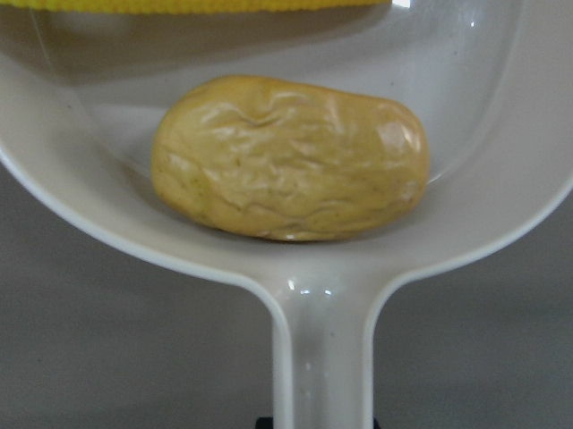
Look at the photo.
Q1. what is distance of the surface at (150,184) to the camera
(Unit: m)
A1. It's roughly 0.16 m from the lens.

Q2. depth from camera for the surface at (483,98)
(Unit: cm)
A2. I'd estimate 19 cm.

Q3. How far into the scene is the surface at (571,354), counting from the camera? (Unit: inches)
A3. Maybe 10 in.

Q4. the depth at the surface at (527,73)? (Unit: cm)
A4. Around 18 cm.

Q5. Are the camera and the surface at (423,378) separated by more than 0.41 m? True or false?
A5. false

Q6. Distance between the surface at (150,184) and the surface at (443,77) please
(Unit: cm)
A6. About 14 cm, straight-line.

